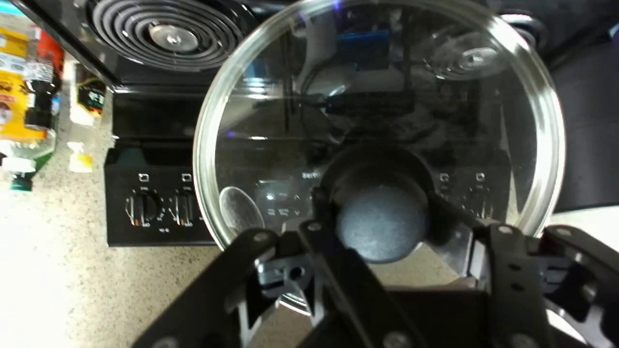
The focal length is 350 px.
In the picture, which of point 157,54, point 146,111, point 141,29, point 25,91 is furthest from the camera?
point 146,111

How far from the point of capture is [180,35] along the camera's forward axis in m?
0.47

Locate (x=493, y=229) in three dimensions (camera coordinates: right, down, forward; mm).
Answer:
(64, 19, 124)

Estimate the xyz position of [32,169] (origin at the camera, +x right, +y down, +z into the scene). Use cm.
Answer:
(-46.9, -0.8, 59.5)

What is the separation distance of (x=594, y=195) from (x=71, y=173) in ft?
3.19

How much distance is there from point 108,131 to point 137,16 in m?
0.35

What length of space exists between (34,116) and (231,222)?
20.38 inches

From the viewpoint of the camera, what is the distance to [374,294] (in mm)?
84

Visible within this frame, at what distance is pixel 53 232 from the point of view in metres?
0.73

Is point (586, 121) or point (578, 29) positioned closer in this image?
point (578, 29)

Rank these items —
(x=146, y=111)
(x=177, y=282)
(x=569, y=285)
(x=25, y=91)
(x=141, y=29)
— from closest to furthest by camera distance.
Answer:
(x=569, y=285)
(x=141, y=29)
(x=25, y=91)
(x=146, y=111)
(x=177, y=282)

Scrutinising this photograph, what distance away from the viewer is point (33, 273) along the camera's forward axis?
711 millimetres

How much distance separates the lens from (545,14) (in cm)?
44.9

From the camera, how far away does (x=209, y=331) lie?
80 millimetres

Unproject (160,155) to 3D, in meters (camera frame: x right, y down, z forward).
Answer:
(-0.273, -0.035, 0.642)

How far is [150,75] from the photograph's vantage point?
60.8 centimetres

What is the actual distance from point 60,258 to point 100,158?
0.23m

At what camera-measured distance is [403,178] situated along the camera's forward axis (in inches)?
5.80

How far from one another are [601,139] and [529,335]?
638 millimetres

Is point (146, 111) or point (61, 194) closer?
point (146, 111)

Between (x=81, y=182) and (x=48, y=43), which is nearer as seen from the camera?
(x=48, y=43)

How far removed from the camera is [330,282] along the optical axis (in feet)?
0.30

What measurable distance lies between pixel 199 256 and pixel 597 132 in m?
0.75
